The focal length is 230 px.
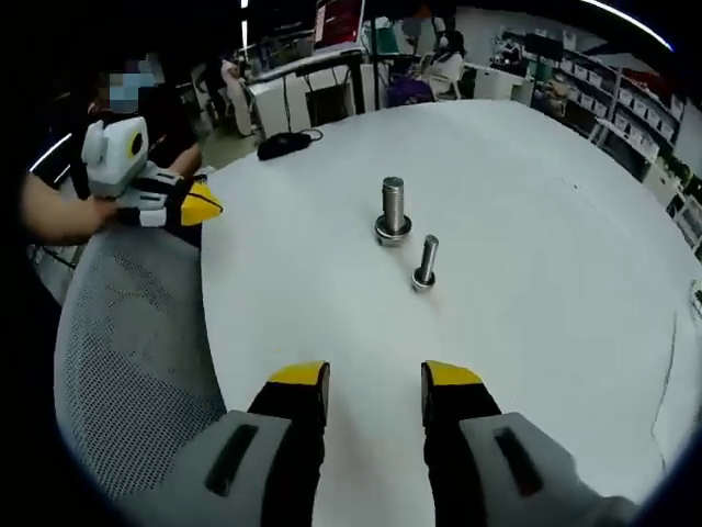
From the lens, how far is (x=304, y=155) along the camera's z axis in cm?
38.7

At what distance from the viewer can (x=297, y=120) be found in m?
1.708

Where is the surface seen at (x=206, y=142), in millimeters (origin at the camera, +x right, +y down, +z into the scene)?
(-3534, -2702, 3808)

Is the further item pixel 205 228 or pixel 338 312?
pixel 205 228

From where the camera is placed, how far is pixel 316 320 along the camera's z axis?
0.190 m

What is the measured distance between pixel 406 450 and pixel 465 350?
89 millimetres

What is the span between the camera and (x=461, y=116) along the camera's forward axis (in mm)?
469

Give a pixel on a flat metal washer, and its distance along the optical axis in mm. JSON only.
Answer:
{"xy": [393, 232], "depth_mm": 218}

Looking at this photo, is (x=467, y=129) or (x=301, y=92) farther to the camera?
(x=301, y=92)

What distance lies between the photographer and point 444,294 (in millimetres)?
191

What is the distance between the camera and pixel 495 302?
0.179m

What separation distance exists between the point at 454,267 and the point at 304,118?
2.066 meters

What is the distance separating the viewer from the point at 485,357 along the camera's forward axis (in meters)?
0.153

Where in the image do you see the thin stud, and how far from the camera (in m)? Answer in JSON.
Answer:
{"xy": [425, 262], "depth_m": 0.176}

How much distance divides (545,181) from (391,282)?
1.085ft

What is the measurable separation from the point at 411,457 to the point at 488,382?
79mm

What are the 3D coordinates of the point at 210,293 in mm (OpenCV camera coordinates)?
(-173, 35, 218)

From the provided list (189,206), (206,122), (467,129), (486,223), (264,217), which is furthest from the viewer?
(206,122)

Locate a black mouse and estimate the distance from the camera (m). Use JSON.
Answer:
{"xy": [285, 141], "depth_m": 0.393}

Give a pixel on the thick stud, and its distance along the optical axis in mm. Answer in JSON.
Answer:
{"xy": [393, 205], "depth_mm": 196}

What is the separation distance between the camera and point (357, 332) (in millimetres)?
180

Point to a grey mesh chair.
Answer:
(121,363)
